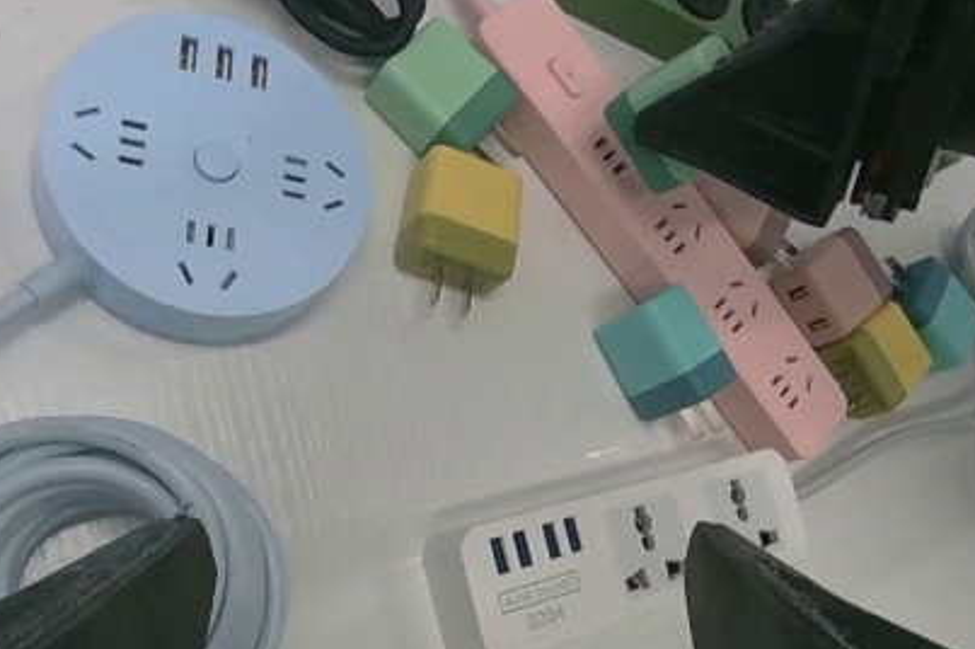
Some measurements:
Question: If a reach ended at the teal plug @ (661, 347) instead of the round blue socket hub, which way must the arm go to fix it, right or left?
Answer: left

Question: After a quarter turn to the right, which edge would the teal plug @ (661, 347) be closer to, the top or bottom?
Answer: bottom

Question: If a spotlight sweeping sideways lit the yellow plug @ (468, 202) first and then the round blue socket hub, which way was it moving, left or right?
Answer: left

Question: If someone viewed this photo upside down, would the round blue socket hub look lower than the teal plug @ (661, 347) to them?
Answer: yes

